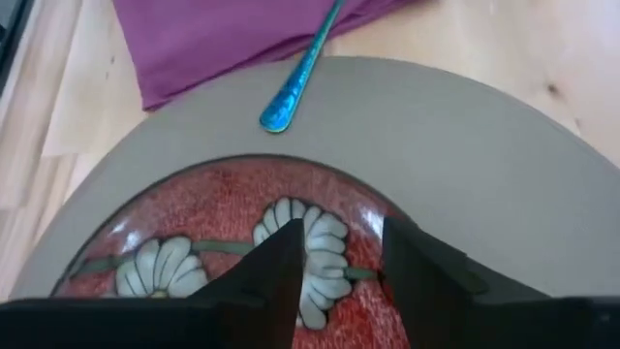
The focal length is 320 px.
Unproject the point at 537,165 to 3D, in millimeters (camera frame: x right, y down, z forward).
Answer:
(126, -7, 174)

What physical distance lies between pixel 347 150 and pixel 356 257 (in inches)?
2.64

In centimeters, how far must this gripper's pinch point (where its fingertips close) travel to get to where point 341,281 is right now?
5.9

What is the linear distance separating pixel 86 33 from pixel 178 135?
14.7 centimetres

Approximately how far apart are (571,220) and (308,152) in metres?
0.147

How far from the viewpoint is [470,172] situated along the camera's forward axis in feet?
0.584

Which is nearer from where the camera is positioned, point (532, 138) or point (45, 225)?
point (532, 138)

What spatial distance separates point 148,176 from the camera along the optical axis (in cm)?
20.8

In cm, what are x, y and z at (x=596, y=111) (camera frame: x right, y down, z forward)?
(16.5, -3.8, 18.0)

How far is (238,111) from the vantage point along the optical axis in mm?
216

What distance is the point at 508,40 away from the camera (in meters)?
0.204

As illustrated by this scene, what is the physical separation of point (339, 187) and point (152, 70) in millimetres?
169

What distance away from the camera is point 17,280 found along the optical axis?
0.195 metres

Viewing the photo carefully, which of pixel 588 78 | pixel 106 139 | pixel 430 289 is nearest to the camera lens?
pixel 430 289

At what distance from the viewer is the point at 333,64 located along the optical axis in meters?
0.218

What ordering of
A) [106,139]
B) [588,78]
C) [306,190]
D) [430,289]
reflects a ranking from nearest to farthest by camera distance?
[430,289] → [306,190] → [588,78] → [106,139]

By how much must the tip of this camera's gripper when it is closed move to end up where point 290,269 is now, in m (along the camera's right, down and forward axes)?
(-0.016, 0.003, -0.035)

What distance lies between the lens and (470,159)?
0.592 ft

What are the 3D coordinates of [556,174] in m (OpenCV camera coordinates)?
(0.135, -0.001, 0.171)

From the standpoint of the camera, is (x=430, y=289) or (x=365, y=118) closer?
(x=430, y=289)

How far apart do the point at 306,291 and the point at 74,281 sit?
125 mm

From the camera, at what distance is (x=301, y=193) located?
16.7 cm

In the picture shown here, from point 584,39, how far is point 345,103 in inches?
6.13

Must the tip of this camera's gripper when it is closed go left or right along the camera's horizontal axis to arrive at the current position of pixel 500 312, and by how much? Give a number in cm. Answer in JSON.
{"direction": "right", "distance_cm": 1.9}

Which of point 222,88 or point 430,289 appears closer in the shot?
point 430,289

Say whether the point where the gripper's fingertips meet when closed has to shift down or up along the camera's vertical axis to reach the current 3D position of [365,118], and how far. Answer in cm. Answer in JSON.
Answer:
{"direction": "up", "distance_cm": 5.6}

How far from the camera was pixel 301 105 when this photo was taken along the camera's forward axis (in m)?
0.210
